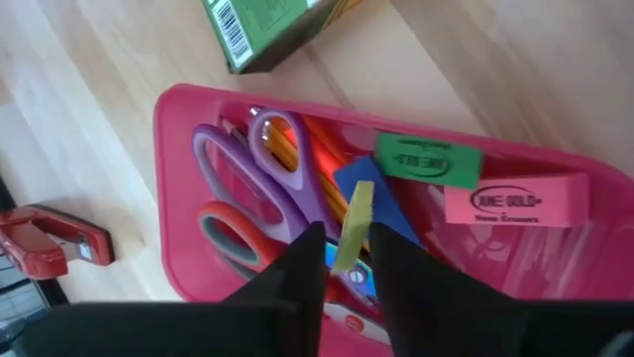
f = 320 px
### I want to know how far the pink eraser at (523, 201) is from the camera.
12.5 centimeters.

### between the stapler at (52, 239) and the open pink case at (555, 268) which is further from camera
The stapler.

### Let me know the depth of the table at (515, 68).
12.4 centimeters.

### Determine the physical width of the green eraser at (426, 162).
1.8 centimeters.

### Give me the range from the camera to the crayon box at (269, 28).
14.4 centimeters.

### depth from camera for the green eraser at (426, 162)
13.8 centimeters.

